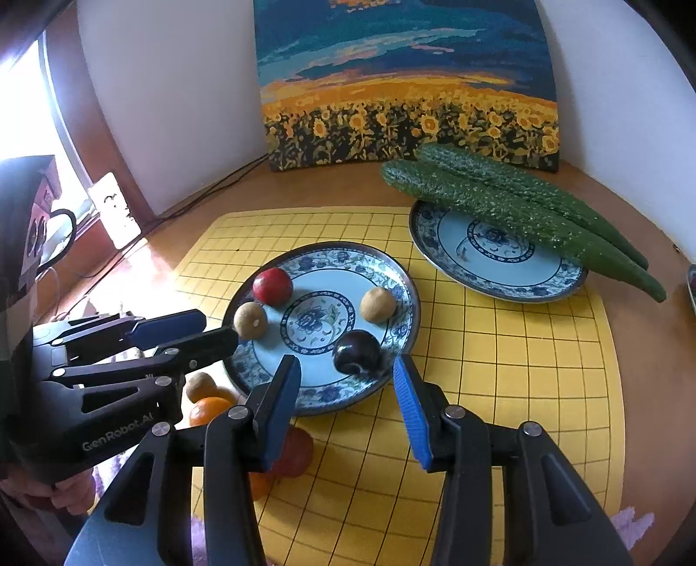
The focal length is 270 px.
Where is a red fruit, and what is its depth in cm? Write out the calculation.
Location: (272, 288)
Endpoints: (272, 267), (272, 306)
Span in the image = 306 − 267 = 39 px
True span ≈ 2.9 cm
Depth = focal length × true span ÷ span in the image = 270 × 2.9 ÷ 39 = 20.1 cm
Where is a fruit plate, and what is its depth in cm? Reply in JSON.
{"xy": [332, 276], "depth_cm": 22.1}
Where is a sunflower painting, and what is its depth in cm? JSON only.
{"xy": [359, 79], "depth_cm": 31.4}
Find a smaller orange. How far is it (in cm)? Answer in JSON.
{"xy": [209, 407], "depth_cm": 13.3}
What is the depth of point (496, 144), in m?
0.31
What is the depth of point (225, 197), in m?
0.41
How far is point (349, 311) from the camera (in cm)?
19.5
